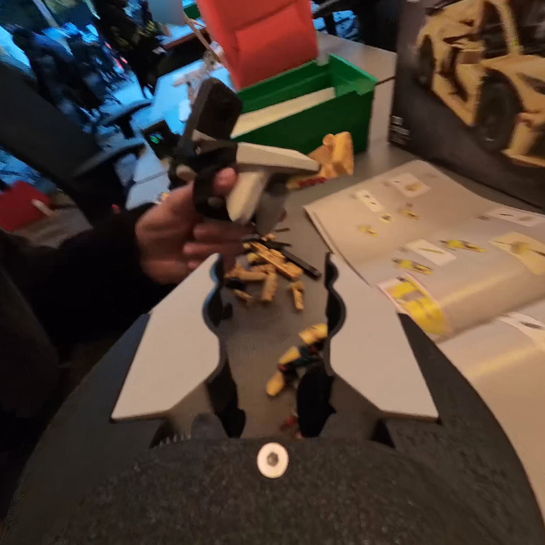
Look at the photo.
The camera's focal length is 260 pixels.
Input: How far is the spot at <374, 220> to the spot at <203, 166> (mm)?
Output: Approximately 231 mm.
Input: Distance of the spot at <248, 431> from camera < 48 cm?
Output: Yes.
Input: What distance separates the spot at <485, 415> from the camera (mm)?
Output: Approximately 58 mm.
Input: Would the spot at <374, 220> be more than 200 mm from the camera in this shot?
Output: Yes.
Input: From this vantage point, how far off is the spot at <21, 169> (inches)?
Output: Approximately 131.4 in.
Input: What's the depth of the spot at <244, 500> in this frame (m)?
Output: Approximately 0.043 m.
